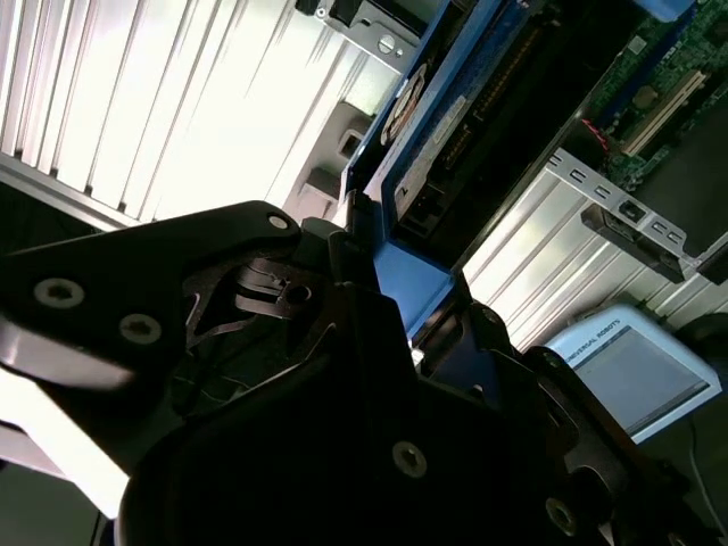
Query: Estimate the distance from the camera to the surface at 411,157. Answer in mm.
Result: 155 mm
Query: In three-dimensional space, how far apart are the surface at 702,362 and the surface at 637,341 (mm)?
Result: 91 mm
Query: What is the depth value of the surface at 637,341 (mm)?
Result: 545 mm
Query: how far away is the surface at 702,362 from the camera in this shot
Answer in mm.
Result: 553 mm
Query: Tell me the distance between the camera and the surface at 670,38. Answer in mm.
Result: 390 mm
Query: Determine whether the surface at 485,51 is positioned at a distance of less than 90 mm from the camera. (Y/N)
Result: N
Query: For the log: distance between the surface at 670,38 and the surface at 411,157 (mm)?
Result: 383 mm
